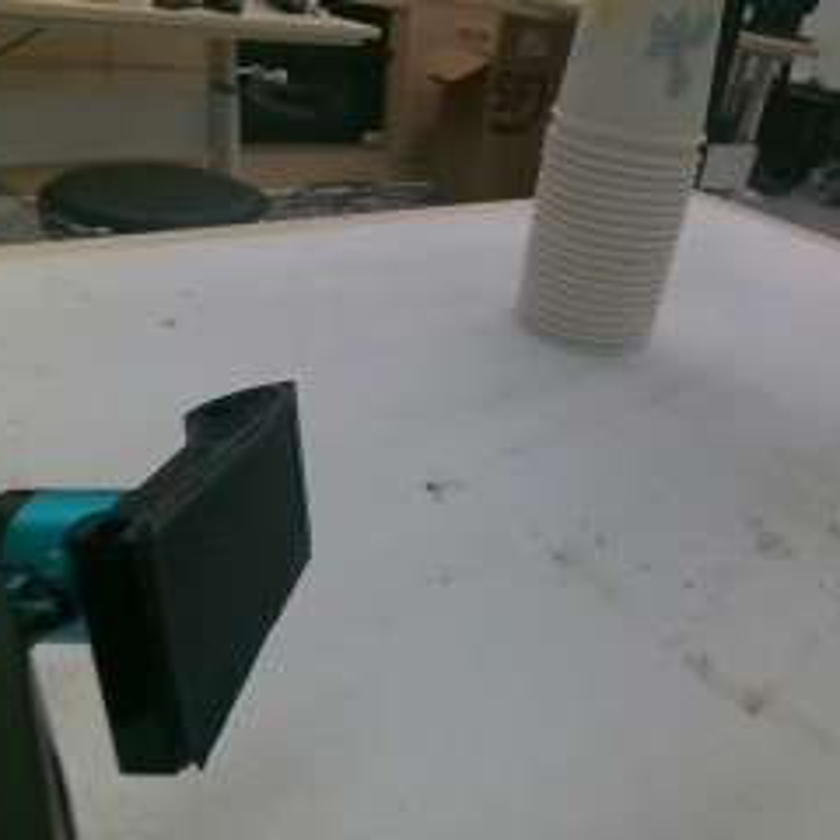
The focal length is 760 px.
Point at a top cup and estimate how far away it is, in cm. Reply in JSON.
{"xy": [642, 64], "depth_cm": 31.1}
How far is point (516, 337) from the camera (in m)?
0.371
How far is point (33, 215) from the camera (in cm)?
201.3
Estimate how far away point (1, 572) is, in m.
0.074
